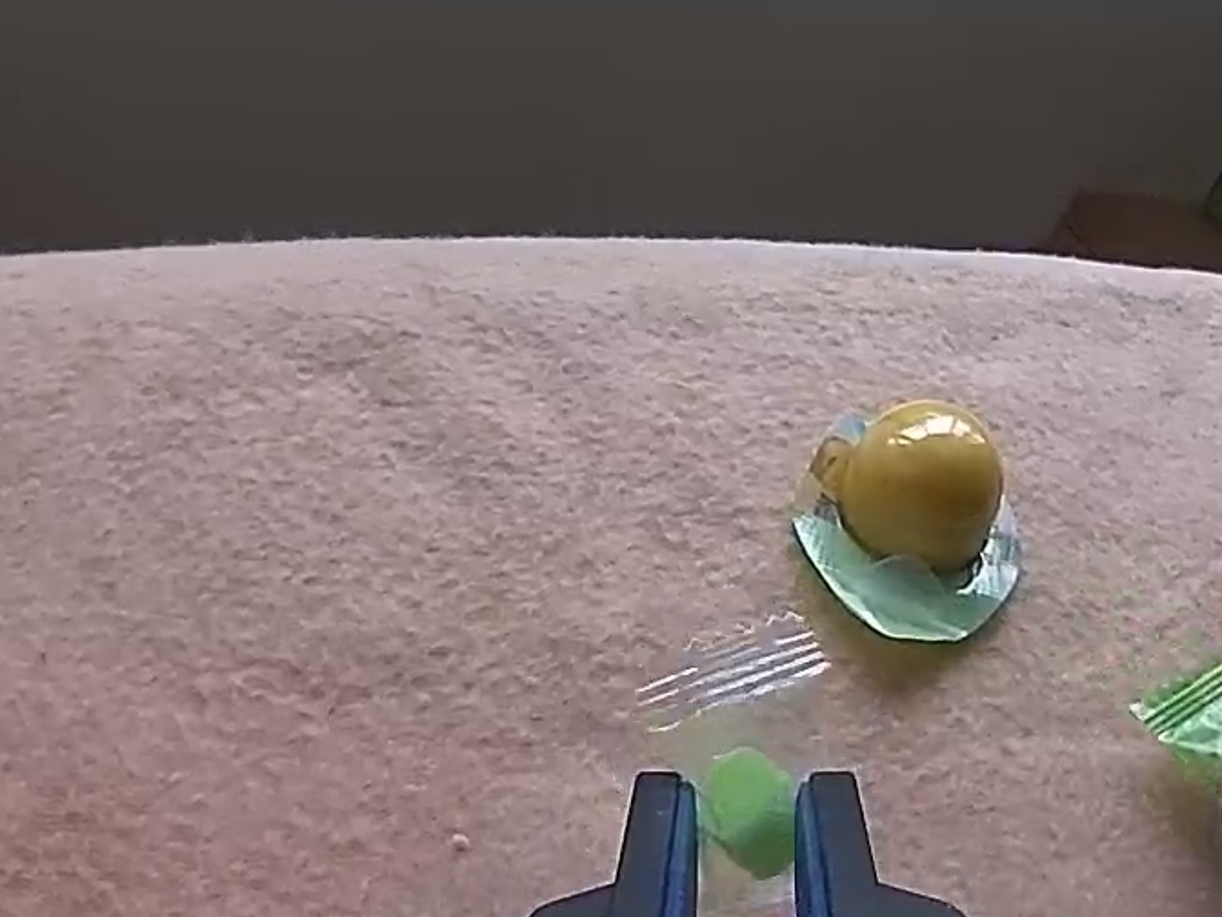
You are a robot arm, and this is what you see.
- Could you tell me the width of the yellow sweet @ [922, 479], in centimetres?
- That'd be about 3 centimetres.
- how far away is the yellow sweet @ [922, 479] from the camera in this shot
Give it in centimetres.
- Roughly 17 centimetres from the viewpoint.
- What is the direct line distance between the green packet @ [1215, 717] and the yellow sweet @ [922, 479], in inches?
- roughly 2 inches
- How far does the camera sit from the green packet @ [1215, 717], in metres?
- The depth is 0.16 metres.
